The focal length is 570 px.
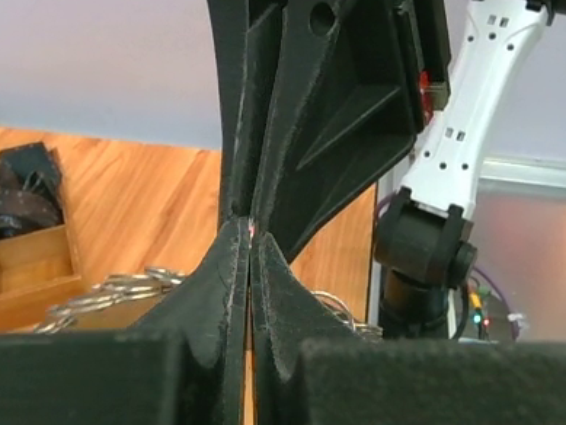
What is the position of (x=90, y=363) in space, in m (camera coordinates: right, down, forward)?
(-0.011, 0.009, 0.034)

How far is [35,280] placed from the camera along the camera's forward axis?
0.630 meters

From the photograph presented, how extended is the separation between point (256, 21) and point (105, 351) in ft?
0.515

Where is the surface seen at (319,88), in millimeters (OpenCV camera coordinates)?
(11, -37, 167)

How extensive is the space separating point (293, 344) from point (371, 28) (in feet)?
0.402

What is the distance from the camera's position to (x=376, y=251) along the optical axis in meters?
0.531

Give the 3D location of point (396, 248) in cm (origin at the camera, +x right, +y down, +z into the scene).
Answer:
(10.0, 3.1, 51.5)

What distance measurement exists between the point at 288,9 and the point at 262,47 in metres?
0.018

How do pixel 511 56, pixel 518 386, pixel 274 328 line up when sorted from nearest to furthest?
pixel 518 386, pixel 274 328, pixel 511 56

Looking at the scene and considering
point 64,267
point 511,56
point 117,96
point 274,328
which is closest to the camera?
point 274,328

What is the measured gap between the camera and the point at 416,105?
0.191 meters

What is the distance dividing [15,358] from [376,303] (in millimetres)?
611

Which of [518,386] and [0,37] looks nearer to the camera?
[518,386]

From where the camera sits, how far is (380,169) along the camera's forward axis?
19.6cm

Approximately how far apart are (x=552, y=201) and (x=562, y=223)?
43 mm

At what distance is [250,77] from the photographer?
0.571 ft

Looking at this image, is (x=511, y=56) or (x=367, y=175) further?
(x=511, y=56)

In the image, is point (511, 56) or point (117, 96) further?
point (117, 96)

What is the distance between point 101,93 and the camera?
871 mm

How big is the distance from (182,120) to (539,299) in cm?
55.1

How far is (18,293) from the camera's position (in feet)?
1.833

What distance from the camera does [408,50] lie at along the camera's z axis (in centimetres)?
17.7

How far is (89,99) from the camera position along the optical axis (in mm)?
882
